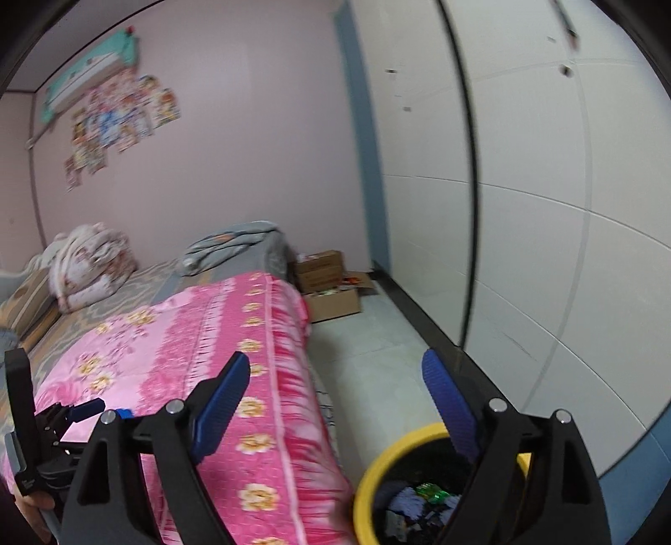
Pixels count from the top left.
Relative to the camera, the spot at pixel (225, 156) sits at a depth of 1444 millimeters.
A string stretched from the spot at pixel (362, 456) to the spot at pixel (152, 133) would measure 2219 millimeters.
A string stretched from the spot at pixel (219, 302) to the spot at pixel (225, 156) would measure 1228 millimeters.
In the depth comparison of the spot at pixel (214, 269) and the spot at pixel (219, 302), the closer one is the spot at pixel (219, 302).
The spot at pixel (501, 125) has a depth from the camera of 454 millimeters.
